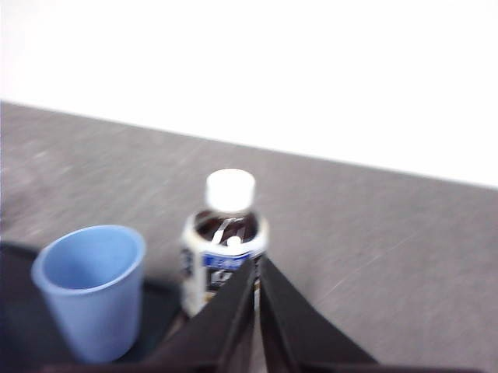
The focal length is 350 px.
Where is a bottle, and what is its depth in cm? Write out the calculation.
Pixel: (226, 235)
Edges: (181, 242), (266, 242)
Apparent span = 266 - 181 = 85 px
Actual span ≈ 5.9 cm
Depth = focal length * actual span / apparent span = 350 * 5.9 / 85 = 24.3 cm
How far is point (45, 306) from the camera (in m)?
0.37
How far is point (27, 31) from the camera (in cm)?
74.3
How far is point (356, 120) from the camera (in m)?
0.69
